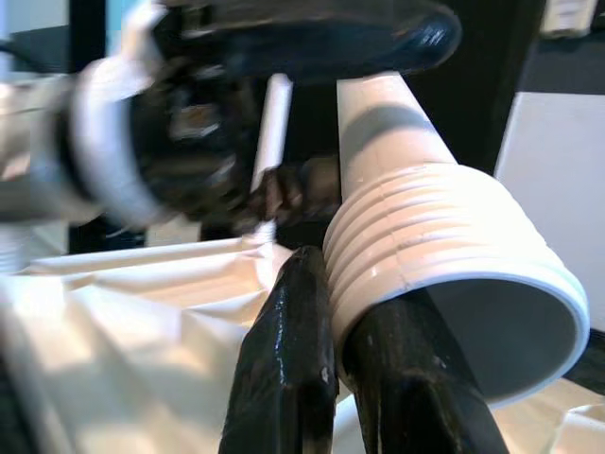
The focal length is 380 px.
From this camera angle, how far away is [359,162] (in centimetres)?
10.6

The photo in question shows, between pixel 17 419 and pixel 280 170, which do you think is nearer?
pixel 280 170

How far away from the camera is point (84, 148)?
126 millimetres

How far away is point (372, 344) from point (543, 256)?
3.2 centimetres

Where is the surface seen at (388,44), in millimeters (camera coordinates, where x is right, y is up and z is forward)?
(19, 39, 84)

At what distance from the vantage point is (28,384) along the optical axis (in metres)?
0.256

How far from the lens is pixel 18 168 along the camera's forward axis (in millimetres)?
131

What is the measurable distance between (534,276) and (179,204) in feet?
0.377

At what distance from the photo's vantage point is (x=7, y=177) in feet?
0.436

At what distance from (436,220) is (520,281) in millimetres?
16

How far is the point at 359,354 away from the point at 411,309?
1.1 cm

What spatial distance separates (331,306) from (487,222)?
3.1 cm

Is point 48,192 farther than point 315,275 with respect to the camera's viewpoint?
Yes

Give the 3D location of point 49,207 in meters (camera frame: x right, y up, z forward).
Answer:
(-0.094, 0.006, 0.141)

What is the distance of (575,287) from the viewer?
63 mm

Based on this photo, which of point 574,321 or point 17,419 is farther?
point 17,419

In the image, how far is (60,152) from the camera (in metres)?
0.131

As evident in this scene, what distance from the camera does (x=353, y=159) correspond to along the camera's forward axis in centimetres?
11.2

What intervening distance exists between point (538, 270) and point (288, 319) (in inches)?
1.60

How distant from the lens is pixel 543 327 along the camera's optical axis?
74mm

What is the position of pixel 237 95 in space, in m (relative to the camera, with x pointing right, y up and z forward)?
(-0.022, 0.043, 0.129)

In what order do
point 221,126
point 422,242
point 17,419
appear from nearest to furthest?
1. point 422,242
2. point 221,126
3. point 17,419

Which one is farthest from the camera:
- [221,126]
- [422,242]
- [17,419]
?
[17,419]
